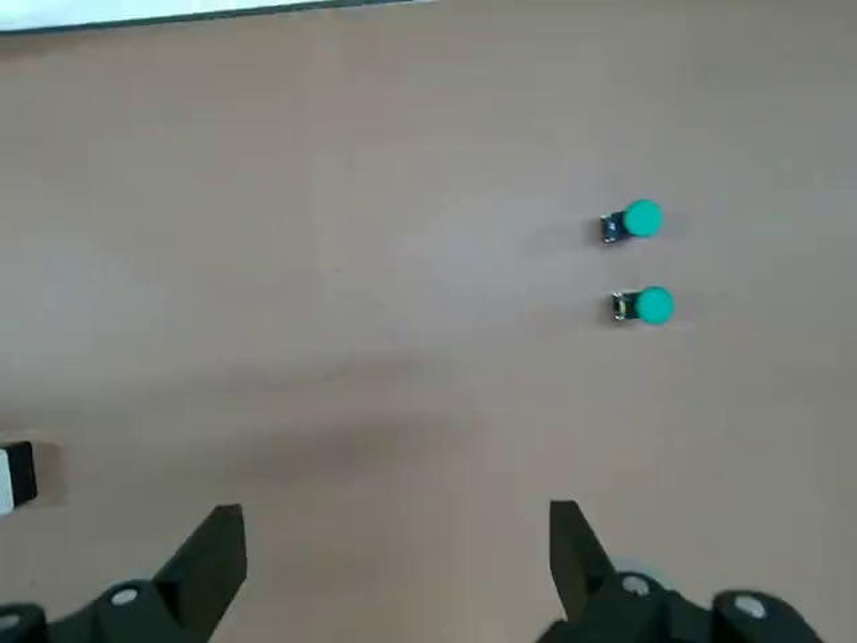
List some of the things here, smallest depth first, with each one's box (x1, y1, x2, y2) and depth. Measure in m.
- teal push button: [623, 200, 664, 237], 0.517 m
- teal push button: [612, 287, 675, 326], 0.524 m

